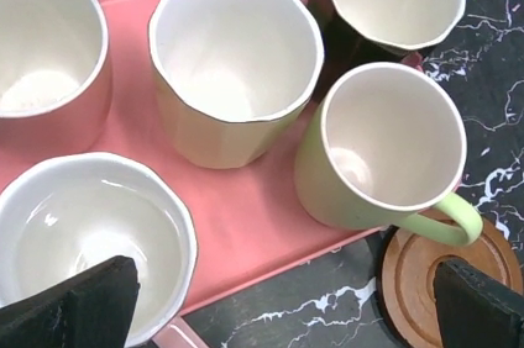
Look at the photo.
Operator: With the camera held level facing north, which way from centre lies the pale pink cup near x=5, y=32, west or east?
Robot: West.
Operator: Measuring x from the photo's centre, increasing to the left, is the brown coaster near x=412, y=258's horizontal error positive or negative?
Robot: Negative.
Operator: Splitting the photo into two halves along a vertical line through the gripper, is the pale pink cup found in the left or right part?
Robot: Left.
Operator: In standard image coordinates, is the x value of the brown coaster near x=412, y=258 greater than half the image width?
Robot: Yes.
